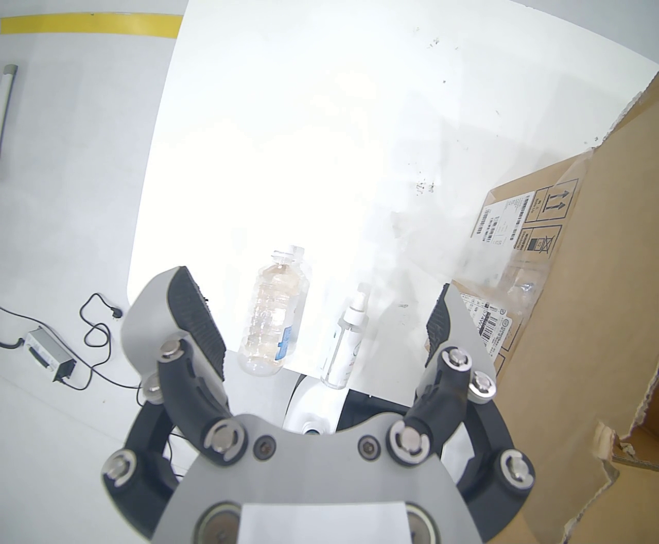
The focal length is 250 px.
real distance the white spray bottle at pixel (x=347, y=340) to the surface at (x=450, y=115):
0.33 m
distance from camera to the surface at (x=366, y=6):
0.30 m
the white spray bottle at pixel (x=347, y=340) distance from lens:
0.33 m
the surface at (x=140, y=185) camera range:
1.00 m
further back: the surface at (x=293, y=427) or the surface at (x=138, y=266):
The surface at (x=293, y=427)
